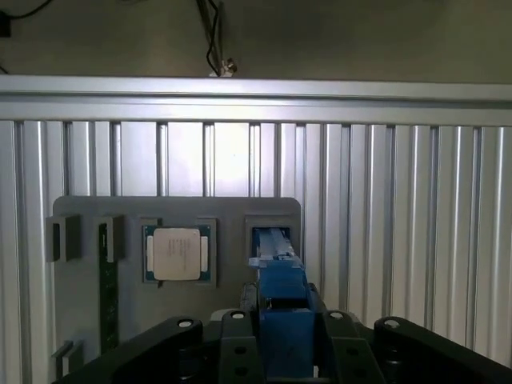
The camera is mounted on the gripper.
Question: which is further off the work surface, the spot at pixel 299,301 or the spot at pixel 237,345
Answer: The spot at pixel 237,345 is higher.

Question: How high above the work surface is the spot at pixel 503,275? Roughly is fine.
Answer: Its height is 0 centimetres.

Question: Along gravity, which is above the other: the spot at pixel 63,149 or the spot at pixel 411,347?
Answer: It's the spot at pixel 411,347.

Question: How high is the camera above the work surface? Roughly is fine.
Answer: It's 27 centimetres up.

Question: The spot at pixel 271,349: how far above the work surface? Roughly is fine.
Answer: Its height is 16 centimetres.

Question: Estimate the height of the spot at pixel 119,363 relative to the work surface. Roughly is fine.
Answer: It's 19 centimetres up.

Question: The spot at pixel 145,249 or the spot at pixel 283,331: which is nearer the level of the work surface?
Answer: It's the spot at pixel 145,249.

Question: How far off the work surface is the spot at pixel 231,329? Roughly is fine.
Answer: Its height is 18 centimetres.

